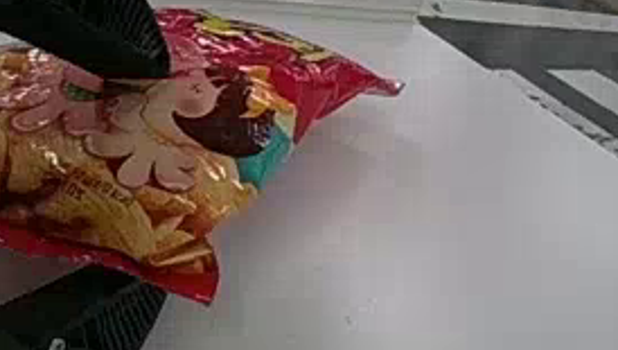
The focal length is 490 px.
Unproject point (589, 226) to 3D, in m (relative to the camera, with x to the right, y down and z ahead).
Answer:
(0.174, 0.032, 0.293)

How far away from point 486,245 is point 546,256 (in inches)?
1.40

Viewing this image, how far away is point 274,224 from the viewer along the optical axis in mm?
237

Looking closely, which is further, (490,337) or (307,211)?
(307,211)

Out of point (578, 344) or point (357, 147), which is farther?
point (357, 147)

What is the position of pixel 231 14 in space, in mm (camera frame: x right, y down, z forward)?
(-71, -148, 453)

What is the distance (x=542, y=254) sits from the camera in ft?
0.857

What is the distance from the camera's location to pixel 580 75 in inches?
123.54

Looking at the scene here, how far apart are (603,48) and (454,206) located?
4.477m

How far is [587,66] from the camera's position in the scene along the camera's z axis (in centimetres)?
334.6

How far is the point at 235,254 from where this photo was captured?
8.53 inches

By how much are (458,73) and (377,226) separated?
0.270m

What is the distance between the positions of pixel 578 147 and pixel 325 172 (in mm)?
235

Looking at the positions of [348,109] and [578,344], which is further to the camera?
[348,109]

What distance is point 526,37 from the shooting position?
3.633m

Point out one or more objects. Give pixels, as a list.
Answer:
- red bag (122, 138)

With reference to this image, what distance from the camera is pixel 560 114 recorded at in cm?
250.2

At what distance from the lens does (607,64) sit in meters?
3.551
